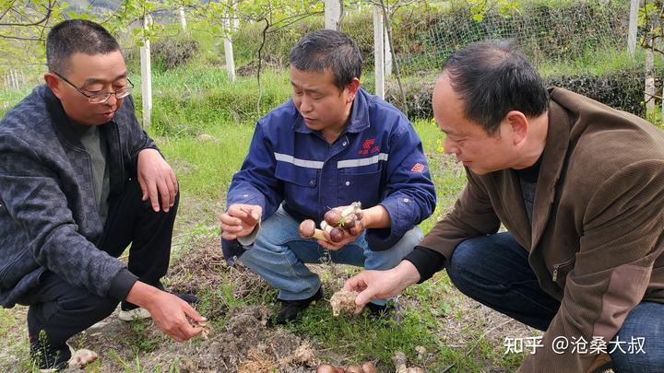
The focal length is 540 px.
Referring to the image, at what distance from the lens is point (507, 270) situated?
7.82 ft

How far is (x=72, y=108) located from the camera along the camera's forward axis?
2.49m

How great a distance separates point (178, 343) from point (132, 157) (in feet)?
3.39

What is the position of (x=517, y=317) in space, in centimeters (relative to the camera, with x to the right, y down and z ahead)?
(85, 60, 246)

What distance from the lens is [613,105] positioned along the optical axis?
353 inches

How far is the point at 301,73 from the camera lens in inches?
98.7

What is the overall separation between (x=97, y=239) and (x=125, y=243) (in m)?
0.31

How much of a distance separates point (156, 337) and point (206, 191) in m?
2.42

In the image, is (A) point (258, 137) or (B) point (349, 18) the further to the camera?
(B) point (349, 18)

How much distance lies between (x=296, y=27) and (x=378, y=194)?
12437 mm

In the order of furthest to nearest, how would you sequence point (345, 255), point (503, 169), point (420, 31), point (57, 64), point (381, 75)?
point (420, 31), point (381, 75), point (345, 255), point (57, 64), point (503, 169)

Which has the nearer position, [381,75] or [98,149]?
[98,149]

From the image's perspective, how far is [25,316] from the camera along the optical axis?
3.21 m

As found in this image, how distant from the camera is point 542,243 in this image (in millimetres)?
2014

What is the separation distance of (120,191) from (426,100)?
7.61m

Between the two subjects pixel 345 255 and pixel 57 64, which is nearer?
pixel 57 64

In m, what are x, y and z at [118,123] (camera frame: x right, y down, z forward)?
(-1.13, -0.33, 2.84)

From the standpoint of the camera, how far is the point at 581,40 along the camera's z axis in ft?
36.9

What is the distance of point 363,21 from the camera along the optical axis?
1392 centimetres

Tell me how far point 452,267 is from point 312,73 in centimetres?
111

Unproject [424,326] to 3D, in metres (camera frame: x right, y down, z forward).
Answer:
(0.48, 0.73, 2.80)

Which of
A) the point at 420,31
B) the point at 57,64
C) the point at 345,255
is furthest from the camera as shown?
the point at 420,31

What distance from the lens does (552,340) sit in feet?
5.91
